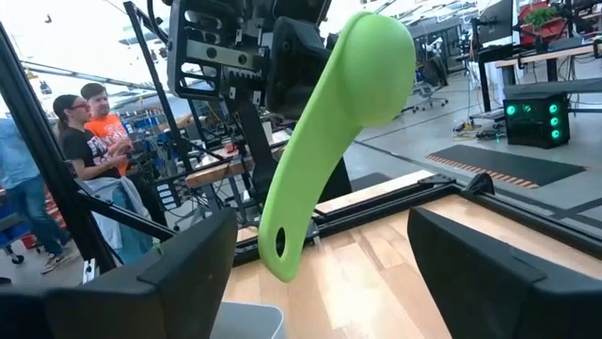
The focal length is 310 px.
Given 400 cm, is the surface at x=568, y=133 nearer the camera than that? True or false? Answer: true
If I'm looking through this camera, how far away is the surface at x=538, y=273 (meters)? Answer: From where the picture was taken, the surface at x=538, y=273 is about 0.061 m away.
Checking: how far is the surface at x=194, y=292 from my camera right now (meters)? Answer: The estimated depth of the surface at x=194, y=292 from the camera is 0.072 m.
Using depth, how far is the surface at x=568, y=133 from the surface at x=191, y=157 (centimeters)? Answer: The distance separating the surface at x=568, y=133 and the surface at x=191, y=157 is roughly 352.2 cm.
